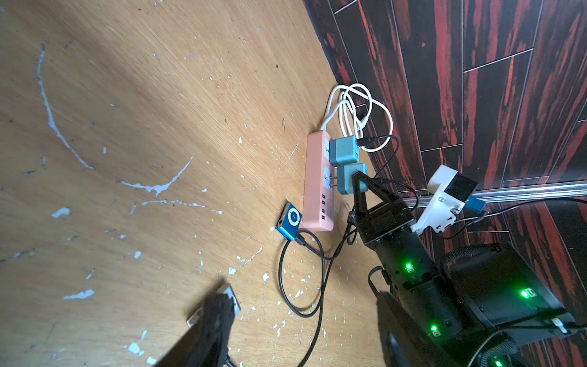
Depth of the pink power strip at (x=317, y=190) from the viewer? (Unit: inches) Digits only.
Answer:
12.3
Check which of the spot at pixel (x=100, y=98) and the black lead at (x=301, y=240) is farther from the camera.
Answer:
black lead at (x=301, y=240)
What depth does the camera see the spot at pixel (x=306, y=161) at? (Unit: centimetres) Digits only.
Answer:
34.0
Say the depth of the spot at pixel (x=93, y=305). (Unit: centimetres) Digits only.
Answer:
12.4
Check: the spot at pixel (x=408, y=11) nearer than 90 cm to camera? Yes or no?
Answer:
yes
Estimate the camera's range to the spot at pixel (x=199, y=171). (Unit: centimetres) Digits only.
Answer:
19.0
